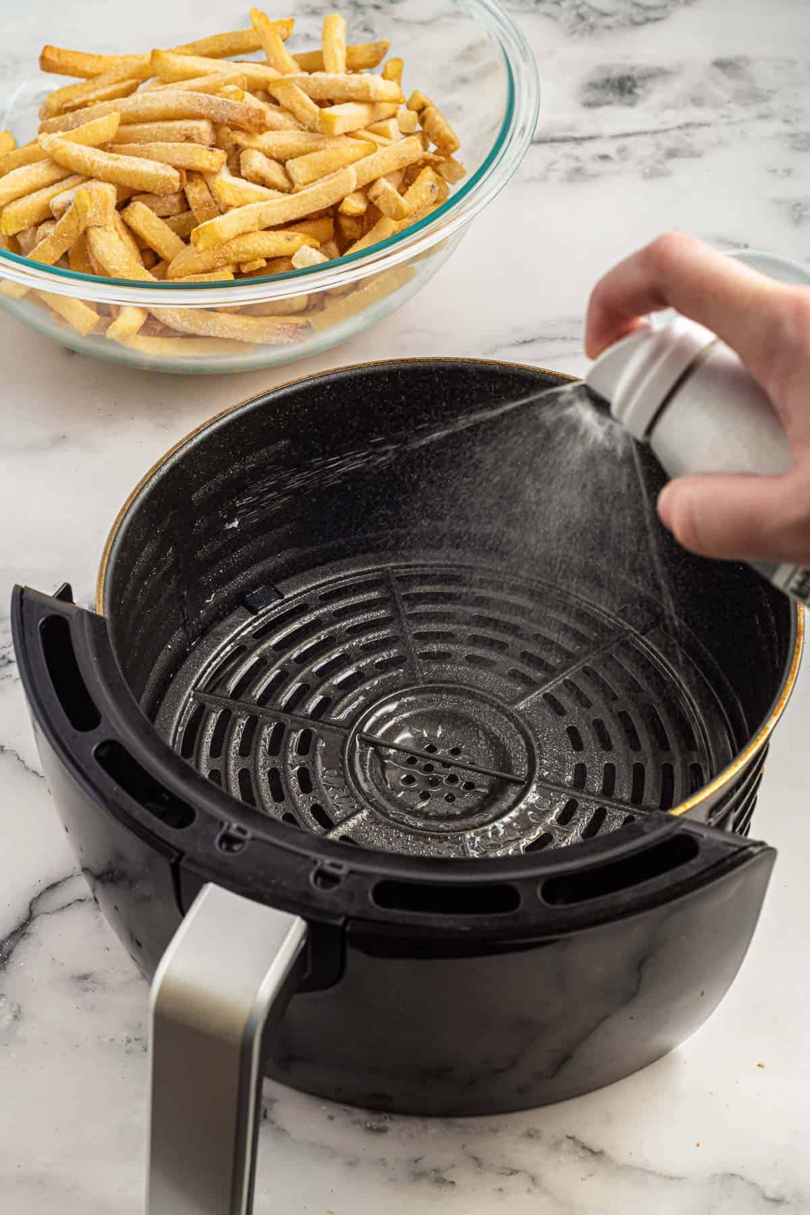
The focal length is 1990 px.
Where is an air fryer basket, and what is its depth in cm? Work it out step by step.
Pixel: (439, 619)
Edge pixels: (113, 546), (773, 696)
Size in the image = sqrt((773 - 113)^2 + (696 - 546)^2) = 677 px
Real size: about 21.0 cm
Depth = focal length * real size / size in the image = 1990 * 21.0 / 677 = 61.7 cm
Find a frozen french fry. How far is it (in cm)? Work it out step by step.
Pixel: (167, 111)
Edge pixels: (40, 125), (261, 109)
Size in the image = sqrt((261 - 40)^2 + (125 - 109)^2) = 222 px
Real size: about 7.8 cm
Depth = focal length * real size / size in the image = 1990 * 7.8 / 222 = 69.9 cm
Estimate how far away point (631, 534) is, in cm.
62.4
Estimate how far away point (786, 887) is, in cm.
59.1
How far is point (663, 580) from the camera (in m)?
0.622
